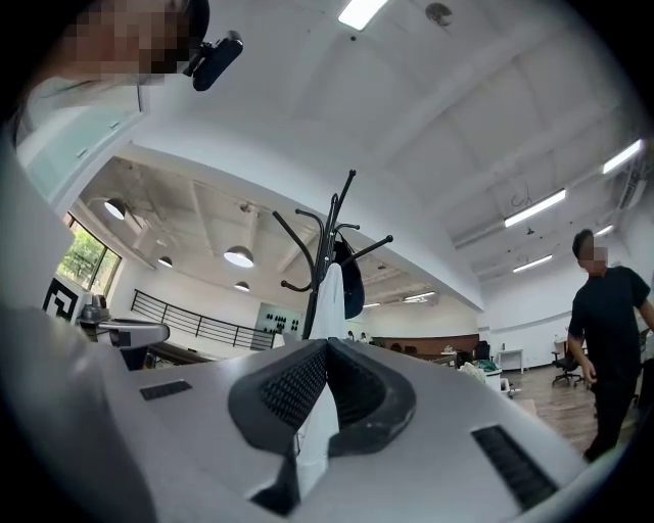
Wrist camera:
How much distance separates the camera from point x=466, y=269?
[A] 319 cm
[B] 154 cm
[A] 319 cm
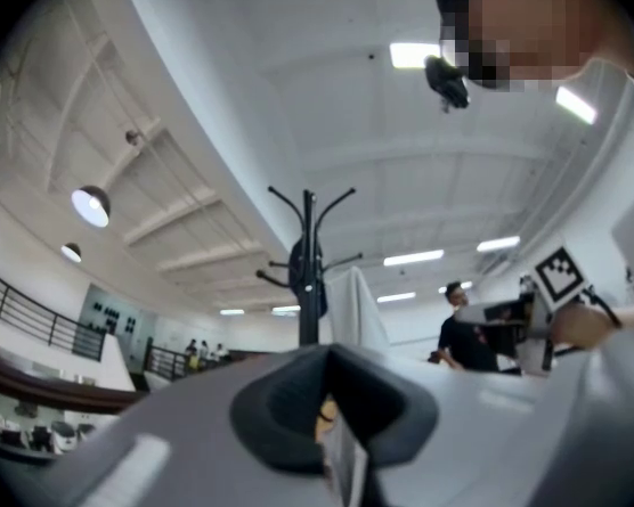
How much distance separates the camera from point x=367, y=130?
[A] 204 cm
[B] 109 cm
[A] 204 cm
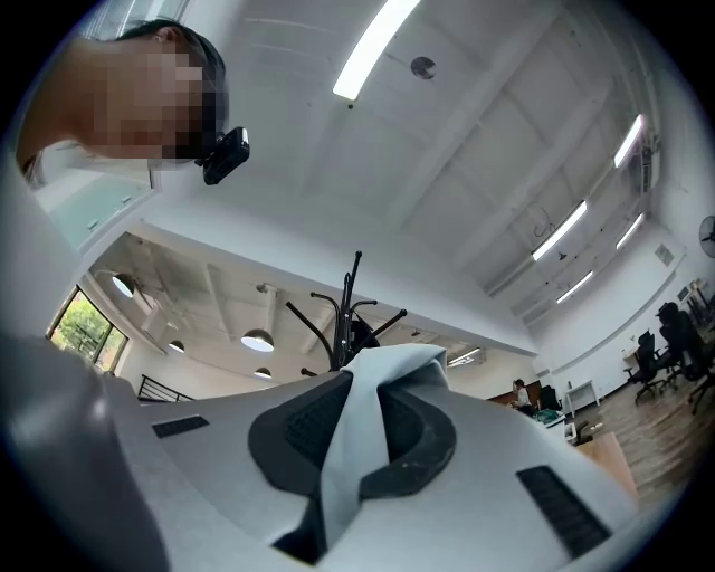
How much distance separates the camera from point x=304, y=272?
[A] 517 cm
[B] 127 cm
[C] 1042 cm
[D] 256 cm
[B] 127 cm
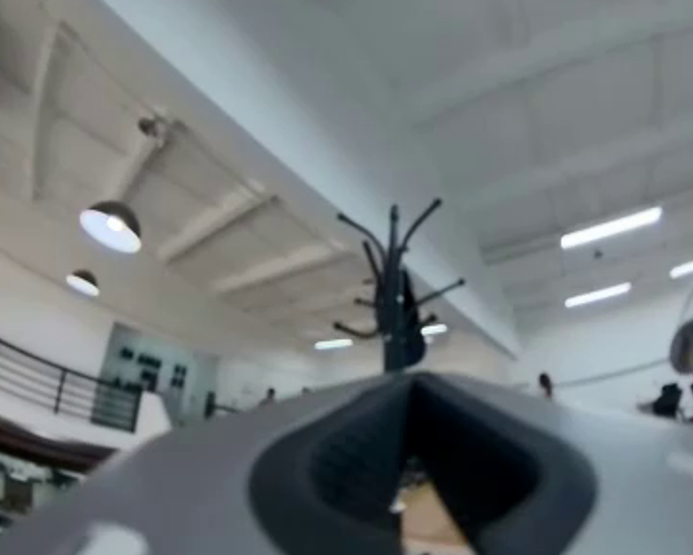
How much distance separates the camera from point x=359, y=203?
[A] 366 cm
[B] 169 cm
[B] 169 cm
